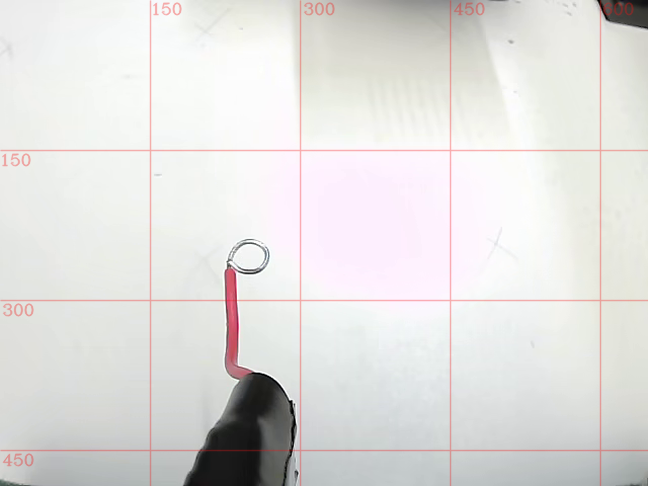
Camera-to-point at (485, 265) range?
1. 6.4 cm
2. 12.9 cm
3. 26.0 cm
3
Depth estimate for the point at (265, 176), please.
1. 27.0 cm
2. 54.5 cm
1
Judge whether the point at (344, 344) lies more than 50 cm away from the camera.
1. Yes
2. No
2
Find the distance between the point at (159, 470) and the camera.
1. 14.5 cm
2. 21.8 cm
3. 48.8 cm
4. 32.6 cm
2
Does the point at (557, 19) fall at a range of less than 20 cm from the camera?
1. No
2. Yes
1
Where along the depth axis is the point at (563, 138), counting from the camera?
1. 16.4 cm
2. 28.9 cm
2
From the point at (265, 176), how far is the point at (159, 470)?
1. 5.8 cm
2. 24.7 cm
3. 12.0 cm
3
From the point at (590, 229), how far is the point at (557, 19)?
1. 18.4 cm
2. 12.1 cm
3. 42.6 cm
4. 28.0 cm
2
